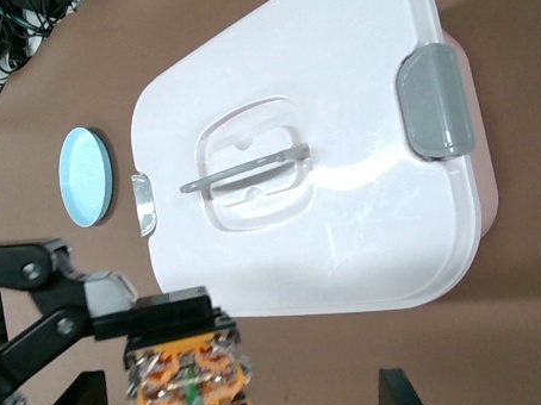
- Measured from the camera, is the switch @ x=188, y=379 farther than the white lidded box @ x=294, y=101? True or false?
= False.
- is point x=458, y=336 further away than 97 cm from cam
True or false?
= False.
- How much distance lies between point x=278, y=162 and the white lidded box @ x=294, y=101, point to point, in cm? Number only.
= 4.8
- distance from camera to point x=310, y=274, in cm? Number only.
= 33.4
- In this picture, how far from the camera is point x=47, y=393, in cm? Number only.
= 109.0
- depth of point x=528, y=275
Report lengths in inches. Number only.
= 14.8
